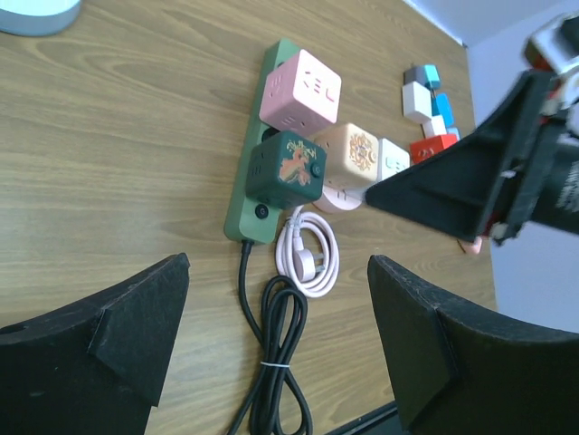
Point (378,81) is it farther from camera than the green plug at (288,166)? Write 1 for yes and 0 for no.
1
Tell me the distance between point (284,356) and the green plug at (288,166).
19.0 centimetres
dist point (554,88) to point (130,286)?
22.0 centimetres
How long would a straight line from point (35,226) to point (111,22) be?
19.5 centimetres
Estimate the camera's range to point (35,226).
26.5 centimetres
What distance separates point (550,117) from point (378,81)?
42.1 centimetres
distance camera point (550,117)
20.3 centimetres
